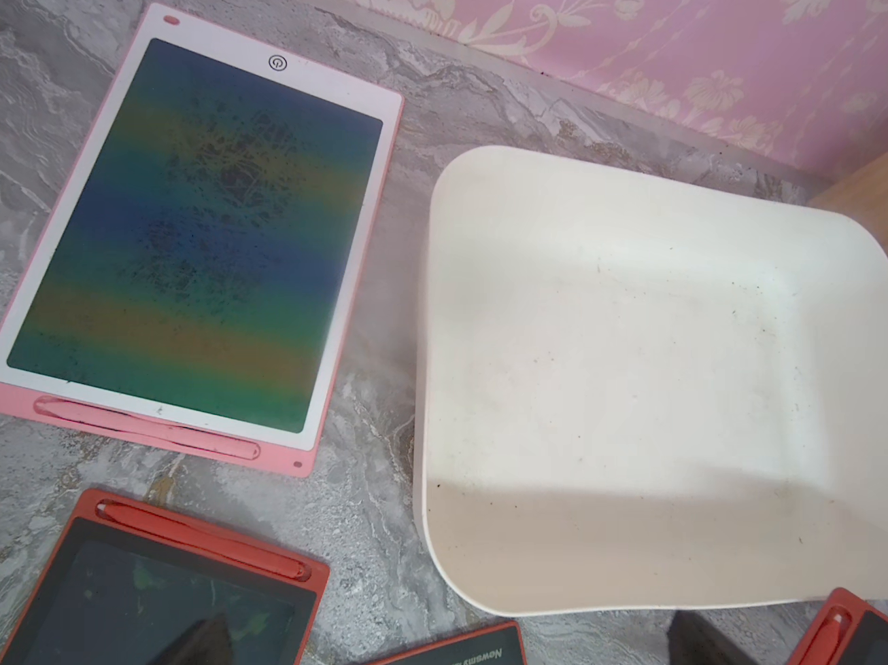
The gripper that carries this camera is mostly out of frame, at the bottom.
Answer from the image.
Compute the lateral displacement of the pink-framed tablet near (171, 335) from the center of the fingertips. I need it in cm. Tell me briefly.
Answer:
From here, 17.2 cm to the left.
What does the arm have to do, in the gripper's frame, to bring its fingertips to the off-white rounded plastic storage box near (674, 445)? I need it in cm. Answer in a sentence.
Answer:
Move the gripper 17.3 cm to the right, 11.4 cm down and 22.9 cm forward.
